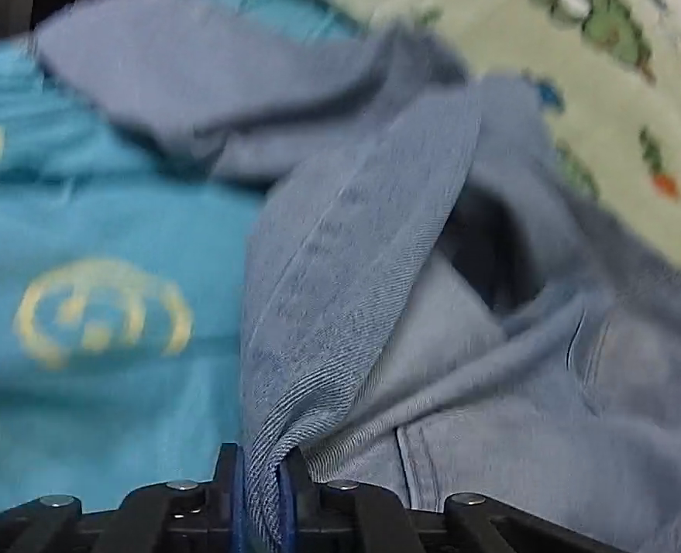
**Say how far pixel <477, 255> is from the blanket at <607, 46>. Answer in inches.**
approx. 17.9 in

**Say how far pixel <57, 242> is from pixel <627, 355>. Answer in inches.**
approx. 14.3 in

**Say how far pixel <132, 137> is from pixel <39, 456>. Answer in inches.**
approx. 8.2 in

**Say how far pixel <587, 231> is from pixel <598, 101>. Answer in inches.**
approx. 11.9 in

